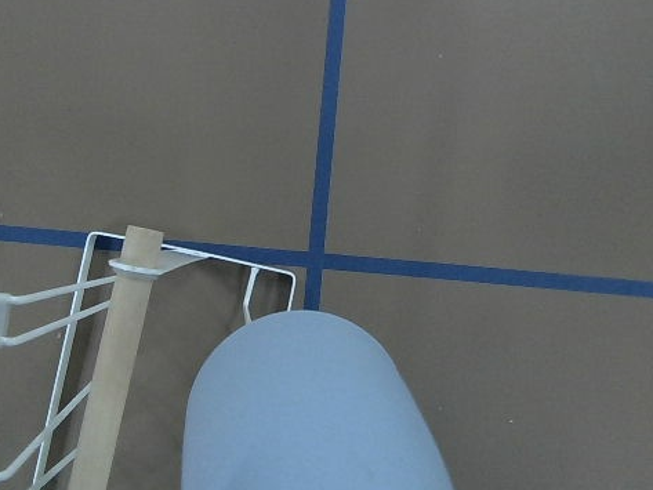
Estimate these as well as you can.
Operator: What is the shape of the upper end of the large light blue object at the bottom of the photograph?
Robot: Rounded, like a dome
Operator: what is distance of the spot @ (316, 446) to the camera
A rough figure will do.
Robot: 142 millimetres
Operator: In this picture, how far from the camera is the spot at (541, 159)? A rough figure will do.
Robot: 415 millimetres
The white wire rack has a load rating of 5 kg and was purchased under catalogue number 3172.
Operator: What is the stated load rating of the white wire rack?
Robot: The stated load rating of the white wire rack is 5 kg.
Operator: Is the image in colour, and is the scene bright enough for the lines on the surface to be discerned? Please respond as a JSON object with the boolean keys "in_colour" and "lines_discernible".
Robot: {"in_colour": true, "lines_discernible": true}
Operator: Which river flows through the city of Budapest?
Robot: The Danube
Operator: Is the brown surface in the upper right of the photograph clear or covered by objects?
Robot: Clear of objects
